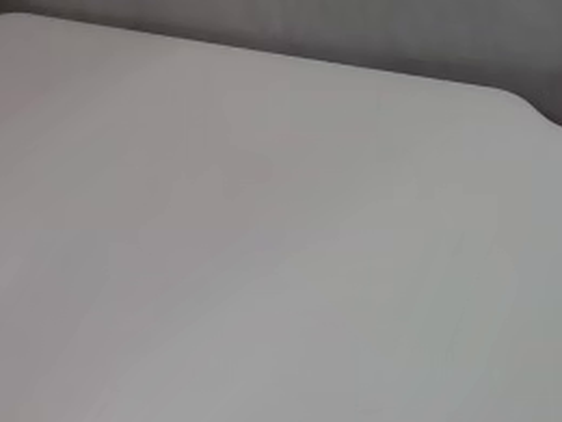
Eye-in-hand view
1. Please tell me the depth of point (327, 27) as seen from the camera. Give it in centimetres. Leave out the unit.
70.4
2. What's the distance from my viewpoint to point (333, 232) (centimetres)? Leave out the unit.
56.7
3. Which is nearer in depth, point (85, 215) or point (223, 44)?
point (85, 215)
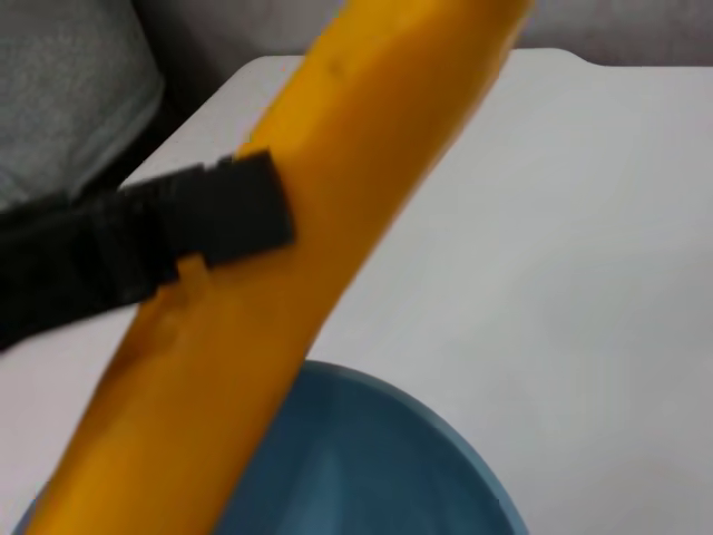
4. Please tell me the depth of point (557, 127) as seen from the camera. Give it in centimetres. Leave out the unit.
49.0
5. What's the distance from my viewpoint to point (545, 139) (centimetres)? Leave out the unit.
48.6
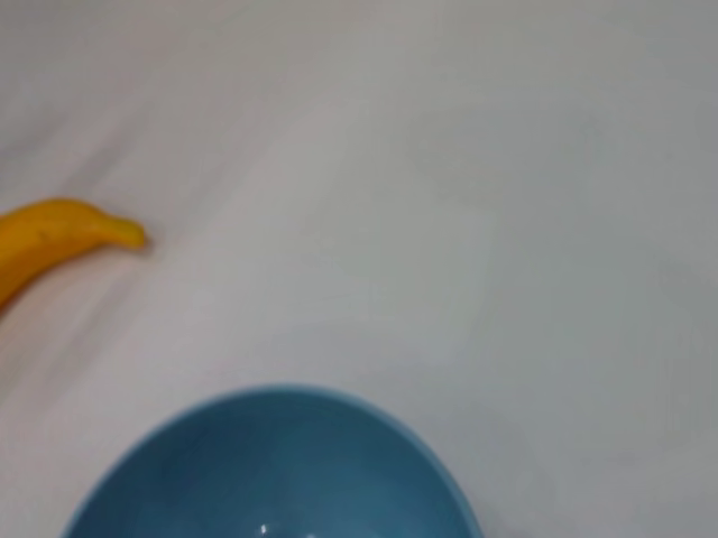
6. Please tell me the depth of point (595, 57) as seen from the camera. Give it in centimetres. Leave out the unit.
41.5
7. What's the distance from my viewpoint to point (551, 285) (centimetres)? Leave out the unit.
34.1
